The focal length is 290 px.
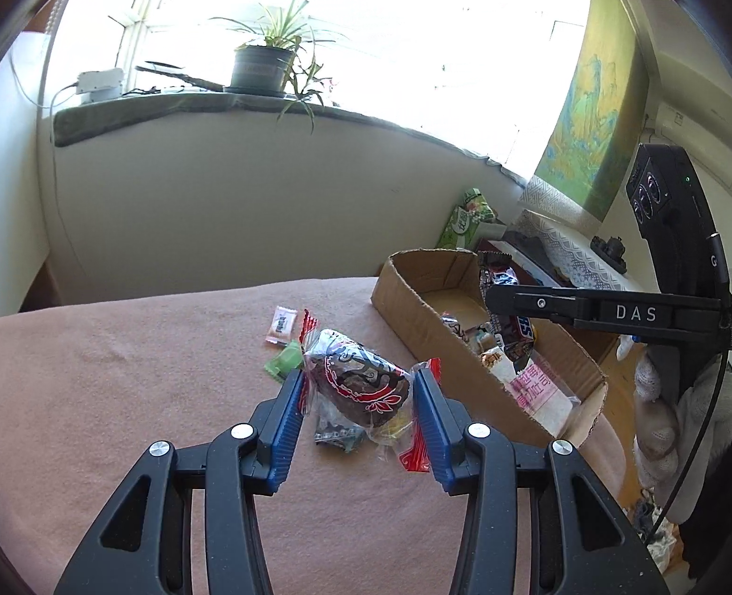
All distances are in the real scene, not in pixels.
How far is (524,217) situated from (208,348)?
4.229 feet

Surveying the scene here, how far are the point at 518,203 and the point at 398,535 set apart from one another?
1194mm

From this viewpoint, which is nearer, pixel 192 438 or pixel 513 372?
pixel 192 438

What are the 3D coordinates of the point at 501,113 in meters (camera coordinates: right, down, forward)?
(0.973, -1.314, 1.589)

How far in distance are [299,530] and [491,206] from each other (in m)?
1.124

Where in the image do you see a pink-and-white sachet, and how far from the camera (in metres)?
[282, 324], 0.260 metres

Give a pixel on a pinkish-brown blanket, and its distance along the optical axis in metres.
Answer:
[131, 389], 0.159 metres

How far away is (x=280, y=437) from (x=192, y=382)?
0.519ft

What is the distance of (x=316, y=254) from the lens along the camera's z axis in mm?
781

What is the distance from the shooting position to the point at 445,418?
0.083 m

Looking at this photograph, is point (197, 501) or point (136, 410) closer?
point (197, 501)

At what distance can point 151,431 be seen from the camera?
14.4 centimetres

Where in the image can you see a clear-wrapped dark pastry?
(362, 382)

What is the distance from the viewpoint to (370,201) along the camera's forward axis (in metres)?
0.751

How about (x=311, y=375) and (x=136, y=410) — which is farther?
(x=136, y=410)

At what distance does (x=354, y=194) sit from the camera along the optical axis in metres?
0.715

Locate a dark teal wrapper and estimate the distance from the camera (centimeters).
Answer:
(338,438), 18.2 centimeters

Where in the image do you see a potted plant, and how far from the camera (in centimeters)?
(263,67), 42.2 centimeters

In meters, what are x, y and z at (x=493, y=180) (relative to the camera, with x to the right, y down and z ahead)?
(0.459, -0.420, 0.910)

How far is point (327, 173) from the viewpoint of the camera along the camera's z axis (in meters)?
0.640

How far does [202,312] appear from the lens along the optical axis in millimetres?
243

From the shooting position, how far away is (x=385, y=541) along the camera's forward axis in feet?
0.445

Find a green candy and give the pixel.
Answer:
(284,365)
